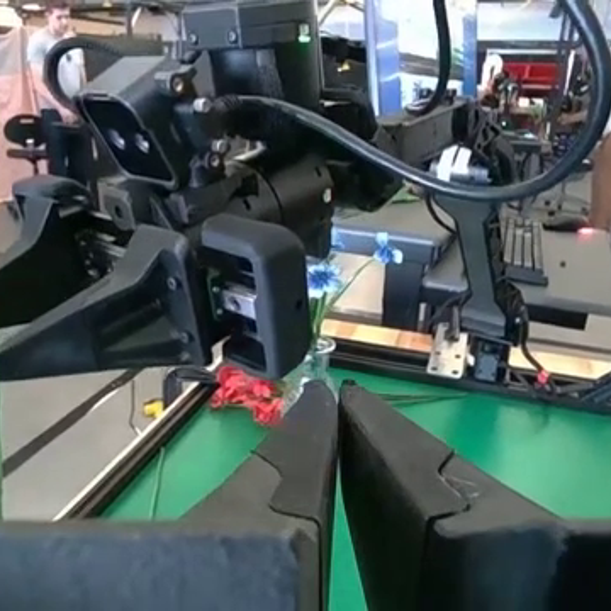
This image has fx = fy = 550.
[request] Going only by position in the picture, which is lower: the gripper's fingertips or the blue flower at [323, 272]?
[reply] the gripper's fingertips
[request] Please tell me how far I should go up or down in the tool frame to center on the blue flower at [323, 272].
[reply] down: 3.0 inches
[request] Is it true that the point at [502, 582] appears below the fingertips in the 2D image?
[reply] yes
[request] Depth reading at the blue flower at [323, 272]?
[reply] around 19.0 inches
